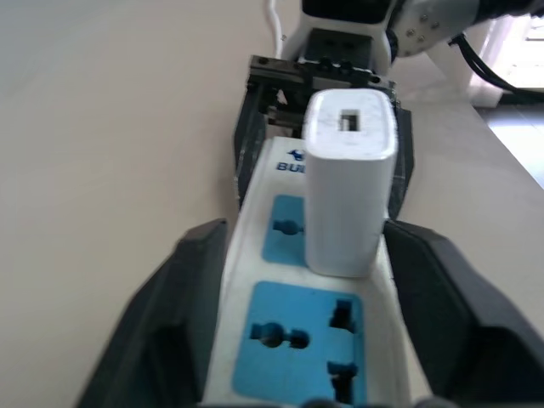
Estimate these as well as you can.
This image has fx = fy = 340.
depth of pixel x=354, y=191 around 88 millimetres
between pixel x=457, y=111 and pixel x=357, y=215 which is further from camera pixel x=457, y=111
For the log: distance between pixel x=357, y=215 and pixel x=326, y=62? around 95 millimetres
Pixel x=288, y=134 — depth? around 207 millimetres
Camera distance of pixel x=234, y=340? around 95 millimetres
